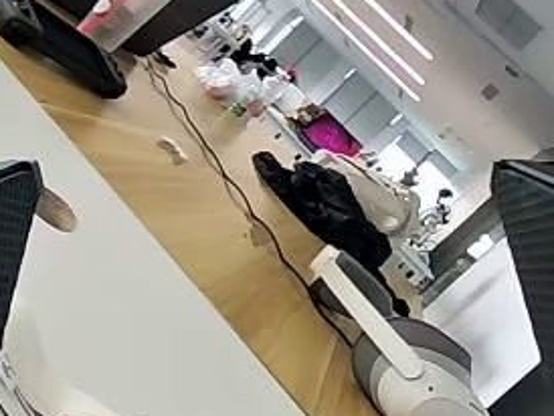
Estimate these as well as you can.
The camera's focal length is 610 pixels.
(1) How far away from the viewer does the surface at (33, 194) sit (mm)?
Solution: 101 millimetres
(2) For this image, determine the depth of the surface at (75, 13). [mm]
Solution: 944 millimetres
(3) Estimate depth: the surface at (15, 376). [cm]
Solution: 27.1 centimetres
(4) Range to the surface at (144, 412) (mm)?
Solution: 359 millimetres
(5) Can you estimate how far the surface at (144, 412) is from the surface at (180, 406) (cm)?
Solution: 3.6 centimetres
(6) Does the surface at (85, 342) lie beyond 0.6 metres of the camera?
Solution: No
